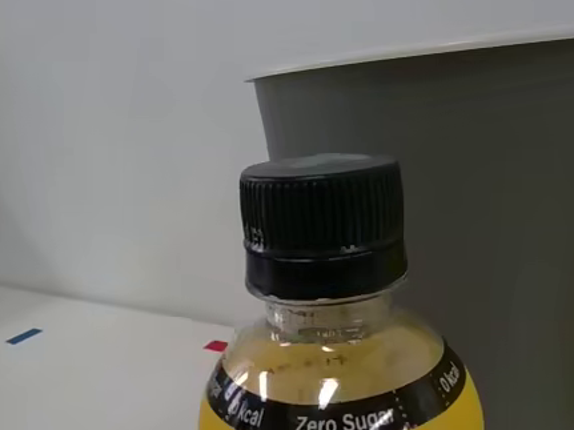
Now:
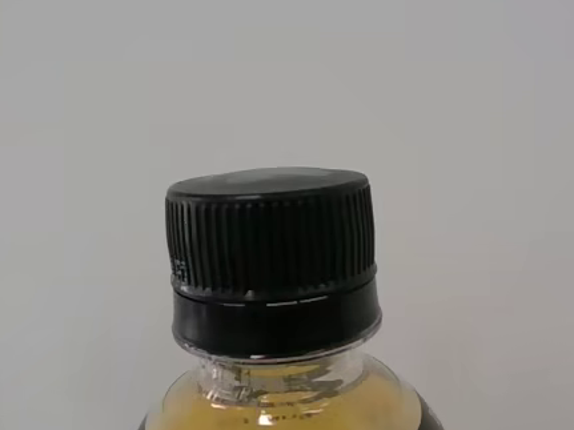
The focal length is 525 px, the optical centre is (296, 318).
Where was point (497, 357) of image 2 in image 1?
out of view
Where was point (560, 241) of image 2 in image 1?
out of view
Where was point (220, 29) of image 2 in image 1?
out of view
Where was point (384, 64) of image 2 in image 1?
out of view
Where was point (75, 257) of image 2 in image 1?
out of view
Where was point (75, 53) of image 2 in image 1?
out of view
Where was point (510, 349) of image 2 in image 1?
out of view
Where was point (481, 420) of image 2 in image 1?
out of view
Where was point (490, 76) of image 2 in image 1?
out of view
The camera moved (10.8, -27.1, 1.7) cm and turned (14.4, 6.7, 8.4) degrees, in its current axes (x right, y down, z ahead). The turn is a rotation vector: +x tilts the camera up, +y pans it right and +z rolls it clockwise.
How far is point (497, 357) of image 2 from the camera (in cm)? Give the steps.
Match in image 1: out of view, so can't triangulate
Depth ~ 27.3 cm
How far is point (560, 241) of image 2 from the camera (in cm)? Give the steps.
Match in image 1: out of view, so can't triangulate
Depth ~ 25.9 cm
